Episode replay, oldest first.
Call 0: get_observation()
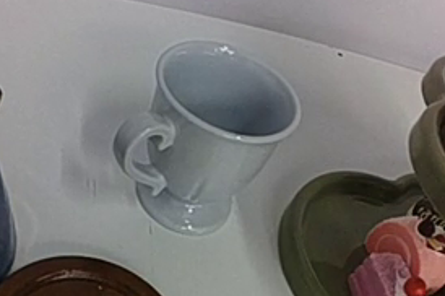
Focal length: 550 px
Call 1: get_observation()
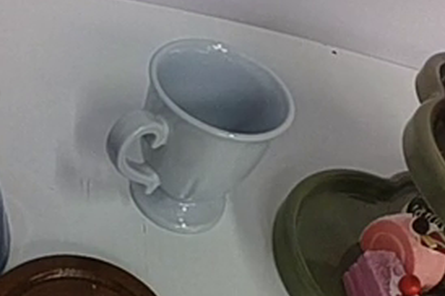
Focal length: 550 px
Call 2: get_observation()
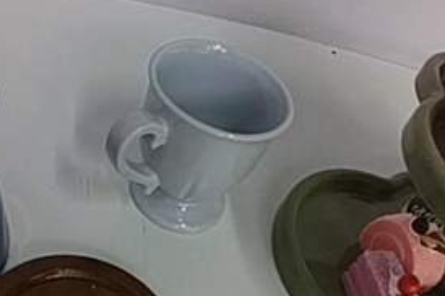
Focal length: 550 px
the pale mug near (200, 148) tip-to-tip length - 11.5 centimetres
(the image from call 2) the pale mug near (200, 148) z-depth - 29.3 centimetres
